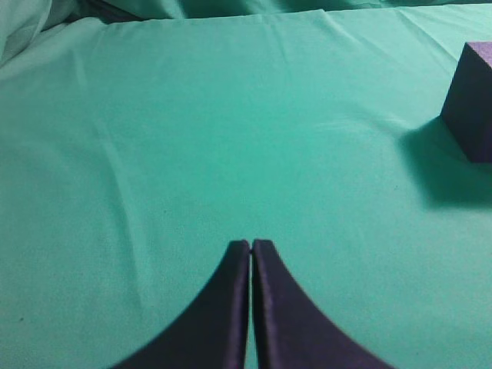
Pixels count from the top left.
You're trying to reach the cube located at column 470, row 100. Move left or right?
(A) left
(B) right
B
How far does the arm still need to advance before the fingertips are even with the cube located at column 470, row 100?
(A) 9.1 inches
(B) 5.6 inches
A
